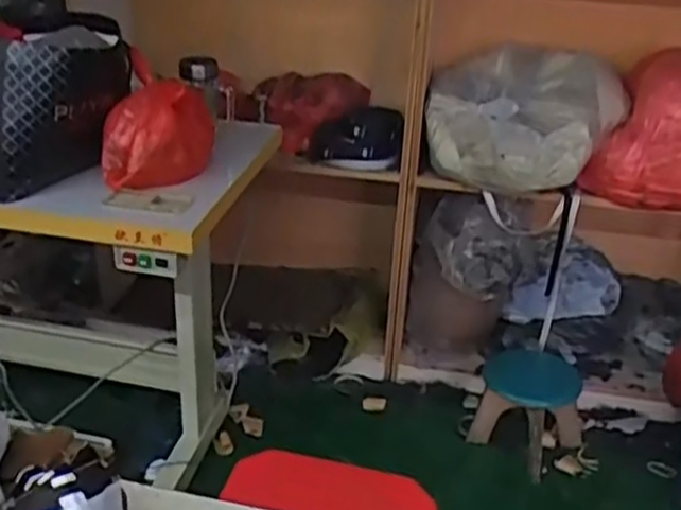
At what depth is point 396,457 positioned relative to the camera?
1.841 metres

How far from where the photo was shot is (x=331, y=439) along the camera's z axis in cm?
187.9

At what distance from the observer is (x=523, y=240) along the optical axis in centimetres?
178.5

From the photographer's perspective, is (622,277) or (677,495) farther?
(622,277)

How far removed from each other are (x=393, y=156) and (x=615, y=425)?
2.763ft

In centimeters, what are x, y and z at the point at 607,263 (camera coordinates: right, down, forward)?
(65.5, 2.1, 193.2)

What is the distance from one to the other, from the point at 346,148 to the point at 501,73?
0.353 m

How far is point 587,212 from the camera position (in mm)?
1725

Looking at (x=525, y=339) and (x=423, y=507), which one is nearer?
(x=423, y=507)

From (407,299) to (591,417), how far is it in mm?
521

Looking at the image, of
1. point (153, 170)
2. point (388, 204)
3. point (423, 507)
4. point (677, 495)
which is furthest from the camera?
point (388, 204)

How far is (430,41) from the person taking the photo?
5.262 ft

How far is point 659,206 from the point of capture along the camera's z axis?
1539 millimetres

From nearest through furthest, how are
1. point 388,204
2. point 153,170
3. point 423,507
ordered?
point 423,507
point 153,170
point 388,204

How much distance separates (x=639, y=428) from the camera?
185.3 cm

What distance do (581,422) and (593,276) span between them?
0.346 m

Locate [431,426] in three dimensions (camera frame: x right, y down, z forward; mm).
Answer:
(222, 421, 1923)

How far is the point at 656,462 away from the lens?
177.9cm

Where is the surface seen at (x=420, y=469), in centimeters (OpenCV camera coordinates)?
(18.4, 49.2, 180.1)

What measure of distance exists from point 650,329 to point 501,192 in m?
0.511

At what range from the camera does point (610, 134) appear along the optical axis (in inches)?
58.78

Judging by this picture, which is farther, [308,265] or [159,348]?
[308,265]

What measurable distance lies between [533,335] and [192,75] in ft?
3.449
